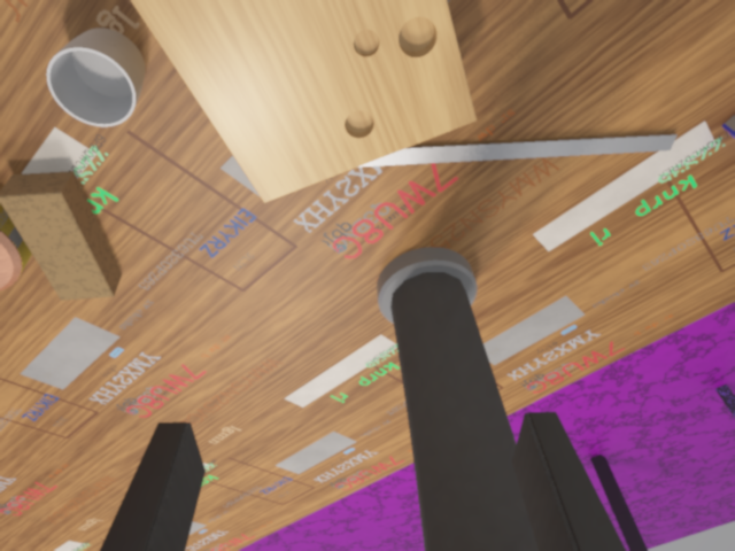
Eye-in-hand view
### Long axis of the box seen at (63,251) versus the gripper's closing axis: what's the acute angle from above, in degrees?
90

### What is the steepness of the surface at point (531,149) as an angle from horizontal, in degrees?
0

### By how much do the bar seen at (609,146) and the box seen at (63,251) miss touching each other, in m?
0.145

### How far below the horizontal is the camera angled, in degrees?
46

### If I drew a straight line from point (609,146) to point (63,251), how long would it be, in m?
0.411

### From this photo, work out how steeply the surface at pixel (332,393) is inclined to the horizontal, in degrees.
0

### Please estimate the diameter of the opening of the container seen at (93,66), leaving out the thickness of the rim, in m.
0.042

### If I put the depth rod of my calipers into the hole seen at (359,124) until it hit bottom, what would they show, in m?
0.006

